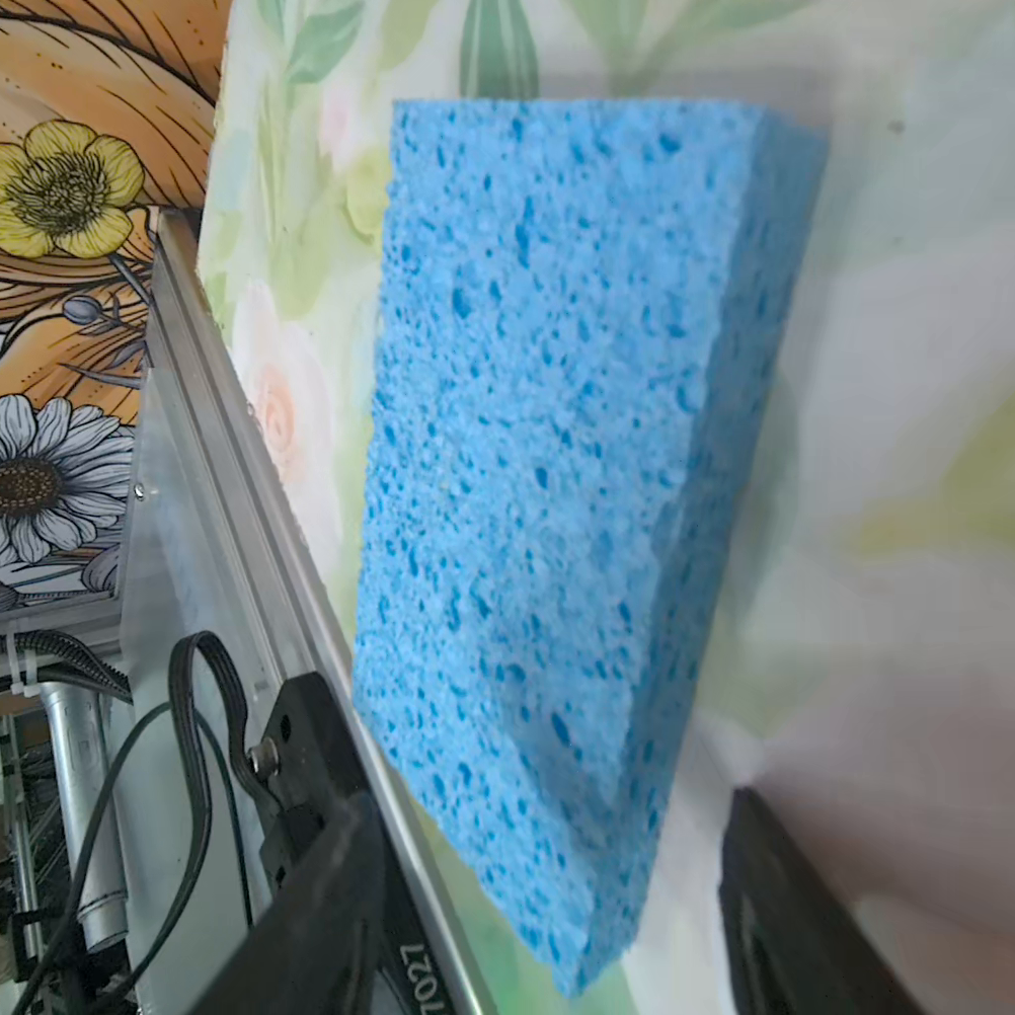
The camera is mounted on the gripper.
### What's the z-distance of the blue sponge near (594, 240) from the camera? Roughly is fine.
0.09 m.

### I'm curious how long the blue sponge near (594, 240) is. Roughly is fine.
Around 0.12 m, longest side.

